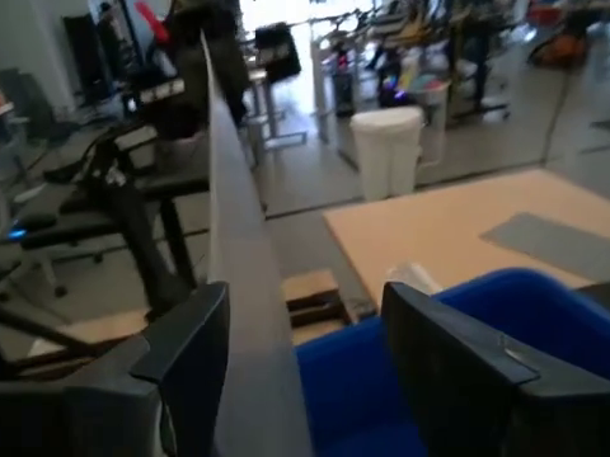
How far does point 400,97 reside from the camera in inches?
137.44

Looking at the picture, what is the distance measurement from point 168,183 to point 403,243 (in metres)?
0.673

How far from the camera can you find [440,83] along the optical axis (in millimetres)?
3331

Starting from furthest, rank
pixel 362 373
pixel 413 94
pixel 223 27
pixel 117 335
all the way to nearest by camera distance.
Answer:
pixel 413 94
pixel 117 335
pixel 362 373
pixel 223 27

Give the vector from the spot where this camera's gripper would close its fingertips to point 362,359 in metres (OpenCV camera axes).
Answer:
(0.084, 0.176, 0.512)

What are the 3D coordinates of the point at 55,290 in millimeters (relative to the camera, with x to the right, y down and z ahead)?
(-1546, 382, 2411)

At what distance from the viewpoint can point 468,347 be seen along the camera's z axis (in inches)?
2.88

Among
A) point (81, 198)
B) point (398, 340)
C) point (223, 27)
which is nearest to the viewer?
point (398, 340)

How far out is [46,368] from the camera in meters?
0.845

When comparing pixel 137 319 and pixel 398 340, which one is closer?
pixel 398 340

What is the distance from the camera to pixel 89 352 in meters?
0.838

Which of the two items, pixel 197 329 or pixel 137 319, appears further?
pixel 137 319

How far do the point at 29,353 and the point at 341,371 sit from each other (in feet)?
2.424

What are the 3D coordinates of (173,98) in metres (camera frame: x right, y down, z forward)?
(-0.143, -0.142, 0.438)

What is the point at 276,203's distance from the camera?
340.3 centimetres

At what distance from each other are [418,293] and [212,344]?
5.0 centimetres

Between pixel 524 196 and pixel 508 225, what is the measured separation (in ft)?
0.654

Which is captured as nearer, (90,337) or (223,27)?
(223,27)

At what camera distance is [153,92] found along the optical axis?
0.439m

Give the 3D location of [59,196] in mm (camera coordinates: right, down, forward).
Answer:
(-785, -104, 1247)

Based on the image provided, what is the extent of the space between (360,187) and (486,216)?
2251 millimetres

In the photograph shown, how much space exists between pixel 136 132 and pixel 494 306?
2.009 ft

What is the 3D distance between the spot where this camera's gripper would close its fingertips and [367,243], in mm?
1058

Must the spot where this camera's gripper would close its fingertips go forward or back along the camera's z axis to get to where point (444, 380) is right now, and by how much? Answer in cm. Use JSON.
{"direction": "back", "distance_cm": 2.9}

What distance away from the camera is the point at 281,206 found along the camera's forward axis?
3.344 m

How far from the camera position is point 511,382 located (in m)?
0.063

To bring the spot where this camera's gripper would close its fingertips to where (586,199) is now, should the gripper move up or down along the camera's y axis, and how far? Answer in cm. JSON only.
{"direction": "up", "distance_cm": 10.1}
